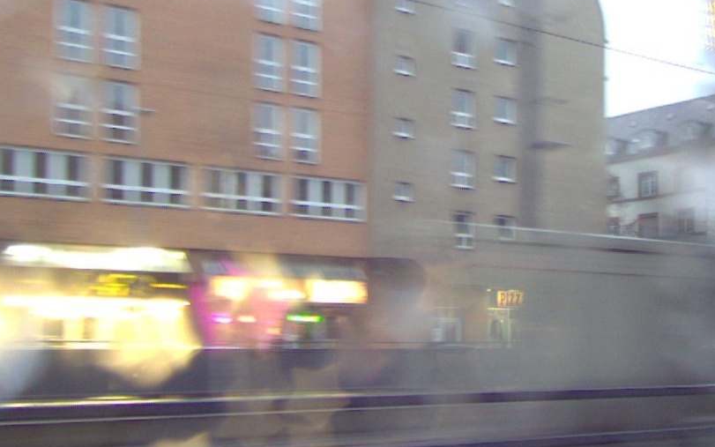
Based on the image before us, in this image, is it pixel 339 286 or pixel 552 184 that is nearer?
pixel 339 286

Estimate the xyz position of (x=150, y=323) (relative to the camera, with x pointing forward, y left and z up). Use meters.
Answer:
(40.31, 9.58, -4.46)

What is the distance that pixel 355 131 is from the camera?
38.7 metres

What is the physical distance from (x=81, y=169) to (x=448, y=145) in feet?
53.0

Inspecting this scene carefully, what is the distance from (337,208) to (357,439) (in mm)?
27338

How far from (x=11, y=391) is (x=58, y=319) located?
20657mm

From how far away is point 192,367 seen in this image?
47.4 ft

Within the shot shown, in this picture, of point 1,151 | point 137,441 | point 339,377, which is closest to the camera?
point 137,441

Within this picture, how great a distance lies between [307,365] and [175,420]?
466cm

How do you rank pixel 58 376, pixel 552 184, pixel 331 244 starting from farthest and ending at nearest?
pixel 552 184 → pixel 331 244 → pixel 58 376

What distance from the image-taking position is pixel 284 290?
35901 mm

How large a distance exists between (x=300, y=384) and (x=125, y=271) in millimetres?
19216

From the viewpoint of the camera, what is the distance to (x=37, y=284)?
2686 cm

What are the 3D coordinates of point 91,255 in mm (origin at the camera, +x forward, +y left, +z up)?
(32634, 9877, -1189)

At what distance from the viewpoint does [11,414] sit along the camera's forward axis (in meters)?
10.2

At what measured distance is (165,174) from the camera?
37.8 m

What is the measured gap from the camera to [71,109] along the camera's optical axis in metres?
35.1

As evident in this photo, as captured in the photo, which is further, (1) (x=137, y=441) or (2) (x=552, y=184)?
(2) (x=552, y=184)

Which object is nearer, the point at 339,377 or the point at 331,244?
the point at 339,377

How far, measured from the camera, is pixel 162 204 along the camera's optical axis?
34313 mm

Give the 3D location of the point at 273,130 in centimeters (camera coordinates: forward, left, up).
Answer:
(3708, 349, 371)

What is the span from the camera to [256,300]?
3677 cm

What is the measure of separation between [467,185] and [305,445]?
30864mm
